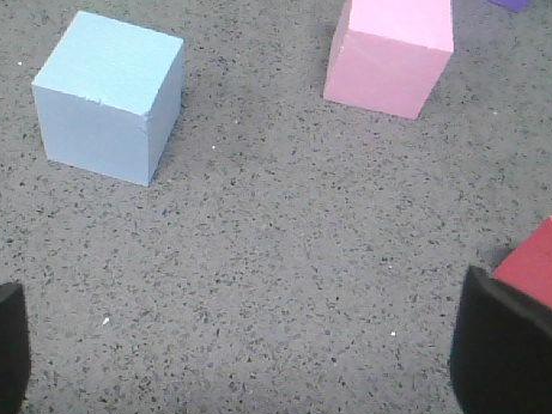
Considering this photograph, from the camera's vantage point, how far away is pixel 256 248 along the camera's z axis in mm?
317

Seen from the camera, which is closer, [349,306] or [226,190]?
[349,306]

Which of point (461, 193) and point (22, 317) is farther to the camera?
point (461, 193)

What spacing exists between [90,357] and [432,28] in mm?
262

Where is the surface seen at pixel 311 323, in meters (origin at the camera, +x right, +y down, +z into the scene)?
(0.018, 0.058, 0.299)

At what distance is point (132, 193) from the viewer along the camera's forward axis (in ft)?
1.06

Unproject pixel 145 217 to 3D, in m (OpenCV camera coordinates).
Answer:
(-0.071, 0.006, 0.315)

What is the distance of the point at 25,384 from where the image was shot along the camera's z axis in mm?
96

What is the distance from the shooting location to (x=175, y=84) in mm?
323

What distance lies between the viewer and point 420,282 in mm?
323

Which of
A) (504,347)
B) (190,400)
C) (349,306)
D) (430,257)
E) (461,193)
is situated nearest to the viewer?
(504,347)

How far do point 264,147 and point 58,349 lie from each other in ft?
0.54

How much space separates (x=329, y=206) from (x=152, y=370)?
0.442 feet

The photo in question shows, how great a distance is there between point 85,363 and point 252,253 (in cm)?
9.9

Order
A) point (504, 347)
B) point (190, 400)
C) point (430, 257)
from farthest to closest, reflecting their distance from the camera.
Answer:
point (430, 257)
point (190, 400)
point (504, 347)

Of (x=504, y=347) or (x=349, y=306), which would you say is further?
(x=349, y=306)

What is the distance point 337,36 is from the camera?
393 millimetres

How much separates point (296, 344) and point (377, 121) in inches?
6.46

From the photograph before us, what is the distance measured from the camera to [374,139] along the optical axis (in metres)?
0.38

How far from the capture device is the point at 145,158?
306 mm

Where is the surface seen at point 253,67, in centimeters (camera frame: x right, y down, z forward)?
(-1.5, -9.4, 39.3)

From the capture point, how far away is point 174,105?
1.100ft

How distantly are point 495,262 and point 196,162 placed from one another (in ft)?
0.58
